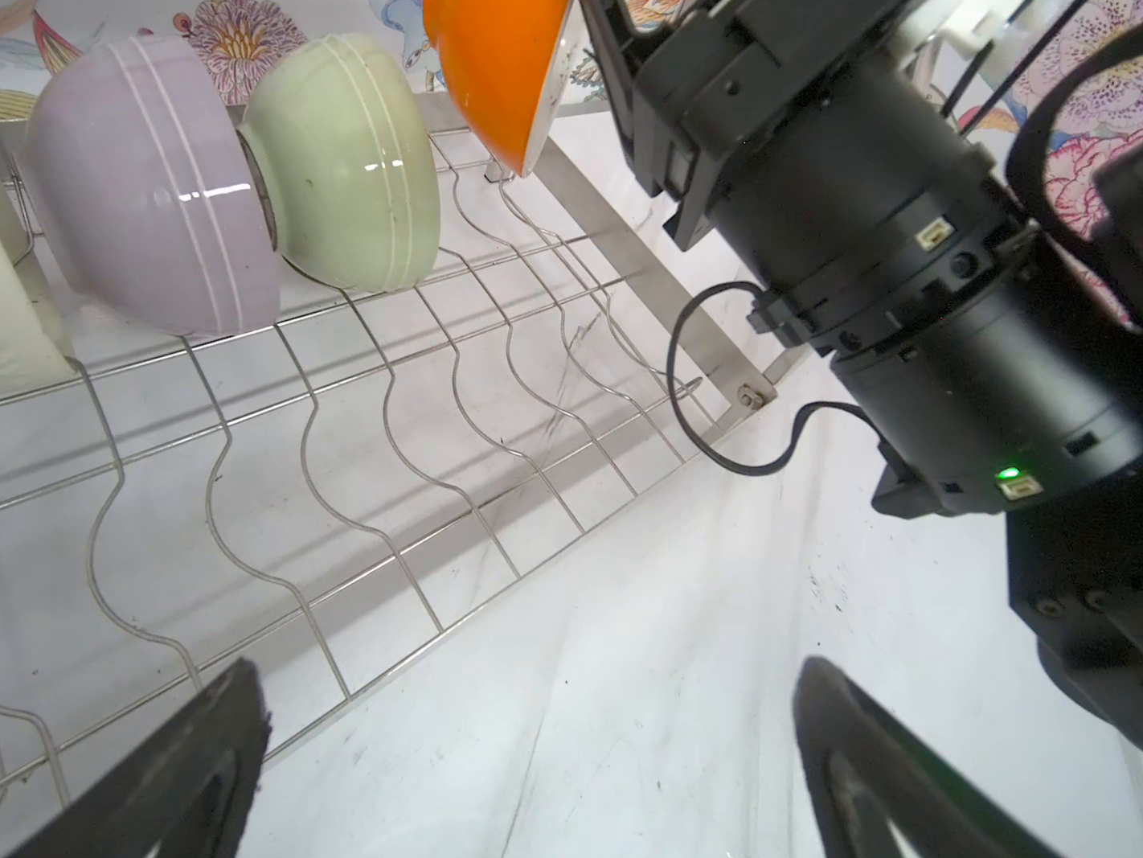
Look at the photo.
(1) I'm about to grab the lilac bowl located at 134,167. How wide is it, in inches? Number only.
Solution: 2.9
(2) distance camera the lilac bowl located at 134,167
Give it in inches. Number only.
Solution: 7.2
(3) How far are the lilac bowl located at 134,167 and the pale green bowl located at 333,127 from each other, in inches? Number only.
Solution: 2.9
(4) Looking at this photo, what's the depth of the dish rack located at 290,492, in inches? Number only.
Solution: 10.4
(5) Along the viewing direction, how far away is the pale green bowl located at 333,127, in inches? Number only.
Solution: 8.7
